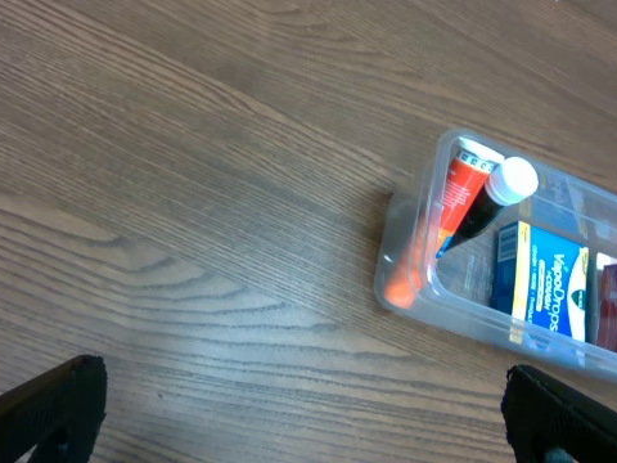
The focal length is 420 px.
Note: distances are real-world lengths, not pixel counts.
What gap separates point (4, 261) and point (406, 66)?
15.90 inches

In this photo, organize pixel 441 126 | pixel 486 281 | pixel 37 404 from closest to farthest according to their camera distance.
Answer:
pixel 37 404, pixel 486 281, pixel 441 126

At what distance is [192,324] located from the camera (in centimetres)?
30.5

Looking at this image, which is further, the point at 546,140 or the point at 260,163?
the point at 546,140

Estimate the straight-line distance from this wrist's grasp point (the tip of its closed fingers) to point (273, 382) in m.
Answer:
0.232

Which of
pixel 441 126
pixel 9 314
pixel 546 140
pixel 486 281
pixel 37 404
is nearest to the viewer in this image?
pixel 37 404

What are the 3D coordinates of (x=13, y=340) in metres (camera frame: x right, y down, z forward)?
(-0.192, 0.071, 0.267)

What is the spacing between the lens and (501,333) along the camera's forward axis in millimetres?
321

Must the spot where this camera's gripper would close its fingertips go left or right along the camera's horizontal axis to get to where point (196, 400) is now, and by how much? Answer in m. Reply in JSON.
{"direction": "left", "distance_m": 0.077}

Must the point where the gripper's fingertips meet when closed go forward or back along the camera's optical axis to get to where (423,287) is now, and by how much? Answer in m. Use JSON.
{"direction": "forward", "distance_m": 0.187}

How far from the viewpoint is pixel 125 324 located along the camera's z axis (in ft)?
0.954

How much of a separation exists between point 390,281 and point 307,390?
10.9cm

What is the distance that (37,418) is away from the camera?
0.072m

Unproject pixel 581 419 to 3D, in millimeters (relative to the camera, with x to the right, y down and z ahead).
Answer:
(46, 32, 70)

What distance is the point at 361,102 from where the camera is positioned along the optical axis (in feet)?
1.351

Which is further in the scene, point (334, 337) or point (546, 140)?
point (546, 140)

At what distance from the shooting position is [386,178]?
15.59 inches

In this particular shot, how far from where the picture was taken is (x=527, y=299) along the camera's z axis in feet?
1.195

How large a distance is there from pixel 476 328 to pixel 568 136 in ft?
1.014

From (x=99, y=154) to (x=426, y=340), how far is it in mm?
307

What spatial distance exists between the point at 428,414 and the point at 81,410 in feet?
1.041

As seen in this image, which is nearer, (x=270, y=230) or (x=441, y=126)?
(x=270, y=230)

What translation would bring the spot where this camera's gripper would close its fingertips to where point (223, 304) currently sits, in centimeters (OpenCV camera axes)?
(-6.3, 2.1, 22.1)

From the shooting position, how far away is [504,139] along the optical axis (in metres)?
0.461

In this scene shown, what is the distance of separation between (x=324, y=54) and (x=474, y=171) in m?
0.207

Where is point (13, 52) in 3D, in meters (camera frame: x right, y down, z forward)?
(-0.230, -0.140, 0.319)

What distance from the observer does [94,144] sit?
0.319 m
